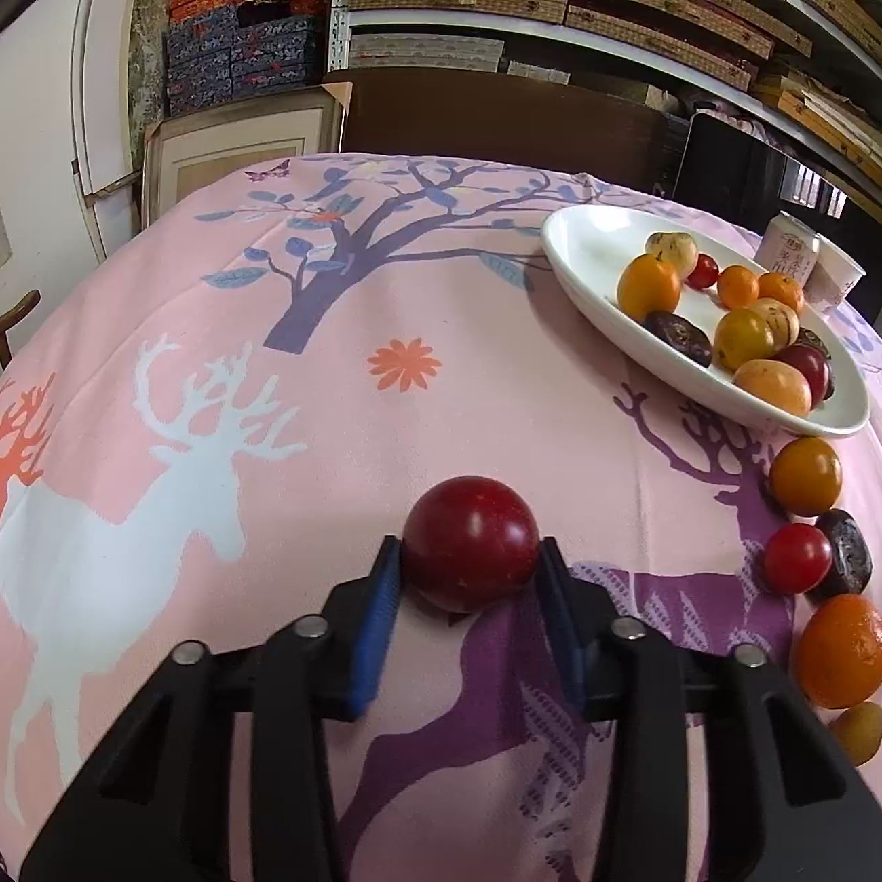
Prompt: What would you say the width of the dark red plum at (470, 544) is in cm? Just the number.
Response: 3.6

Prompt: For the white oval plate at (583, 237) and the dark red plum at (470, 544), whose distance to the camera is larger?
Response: white oval plate

